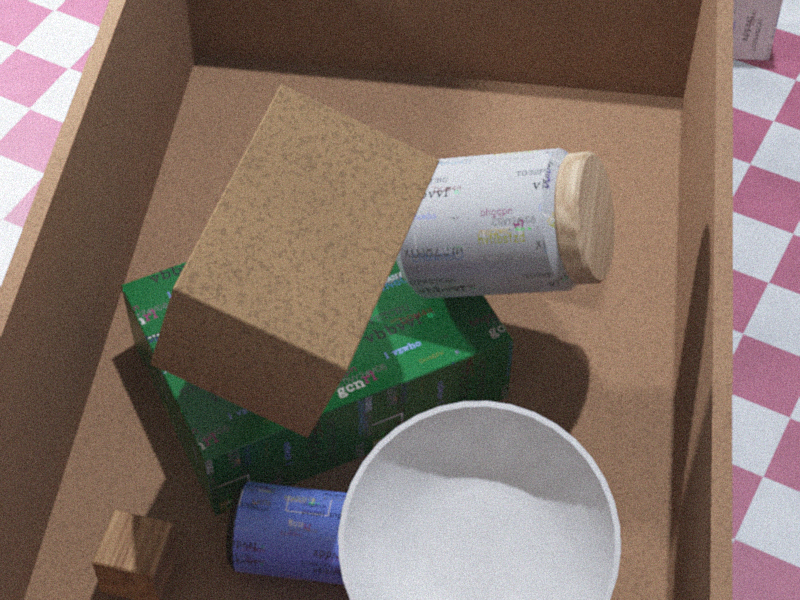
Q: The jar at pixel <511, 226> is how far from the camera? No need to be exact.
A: Looking through the camera, the jar at pixel <511, 226> is about 35 inches away.
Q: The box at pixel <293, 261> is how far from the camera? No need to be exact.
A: Looking through the camera, the box at pixel <293, 261> is about 31 inches away.
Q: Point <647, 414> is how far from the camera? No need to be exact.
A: Looking through the camera, point <647, 414> is about 39 inches away.
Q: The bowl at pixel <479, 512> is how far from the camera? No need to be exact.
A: Looking through the camera, the bowl at pixel <479, 512> is about 35 inches away.
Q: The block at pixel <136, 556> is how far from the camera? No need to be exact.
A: Looking through the camera, the block at pixel <136, 556> is about 35 inches away.
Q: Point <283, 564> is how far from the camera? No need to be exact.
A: Looking through the camera, point <283, 564> is about 35 inches away.
